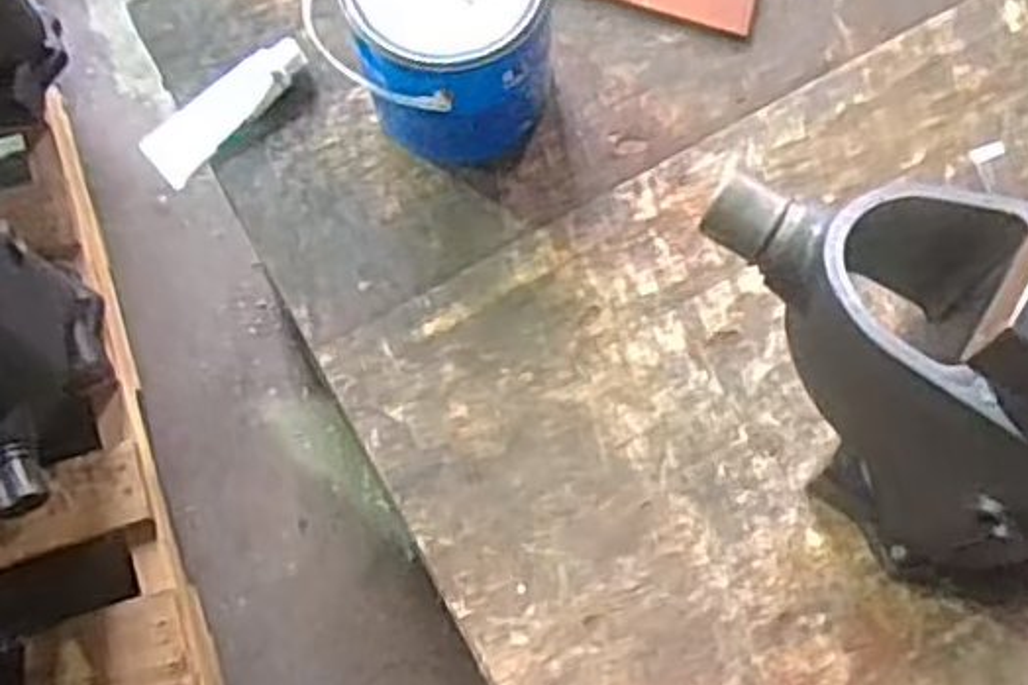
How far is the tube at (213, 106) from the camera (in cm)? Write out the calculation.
Endpoints: (155, 170), (301, 47)
Physical size ≈ 15.7 cm
Apparent size = √((301 - 155)² + (170 - 47)²) = 191 px
Focal length ≈ 1160 px
Distance = focal length · physical size / apparent size = 1160 · 15.7 / 191 = 95.4 cm
